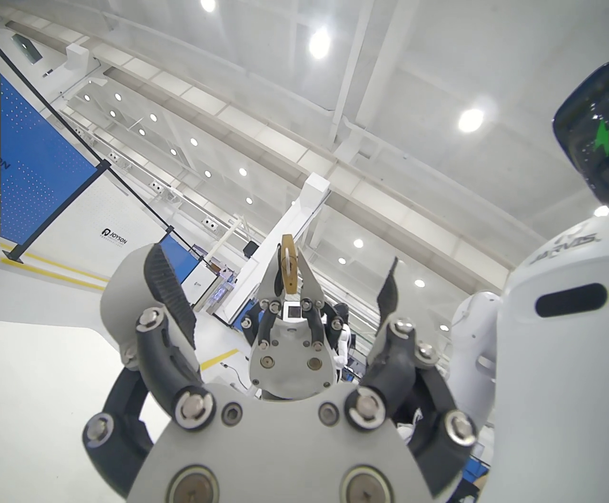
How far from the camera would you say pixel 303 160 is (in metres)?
5.502

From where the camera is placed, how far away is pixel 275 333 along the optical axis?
0.170 m

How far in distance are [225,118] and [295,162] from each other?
7.247 ft

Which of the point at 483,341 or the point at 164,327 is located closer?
the point at 164,327

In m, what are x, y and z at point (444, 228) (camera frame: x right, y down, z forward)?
(3.468, -0.561, 4.934)

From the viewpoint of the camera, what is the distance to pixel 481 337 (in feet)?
1.208

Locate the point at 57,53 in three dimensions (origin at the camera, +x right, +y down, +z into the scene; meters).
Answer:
(-6.656, -5.788, 5.599)

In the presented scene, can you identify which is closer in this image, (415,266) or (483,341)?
(483,341)

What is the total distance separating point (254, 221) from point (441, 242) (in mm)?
5145

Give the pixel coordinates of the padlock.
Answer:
(288, 270)

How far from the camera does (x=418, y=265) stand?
515.1 centimetres

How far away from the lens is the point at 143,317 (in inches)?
3.44

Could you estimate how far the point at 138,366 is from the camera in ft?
0.263

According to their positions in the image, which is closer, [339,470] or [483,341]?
[339,470]

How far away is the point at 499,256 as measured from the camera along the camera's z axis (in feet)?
15.281

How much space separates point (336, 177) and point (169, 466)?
18.524 ft

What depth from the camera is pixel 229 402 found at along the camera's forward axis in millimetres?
65

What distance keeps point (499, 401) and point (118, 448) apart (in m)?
0.366
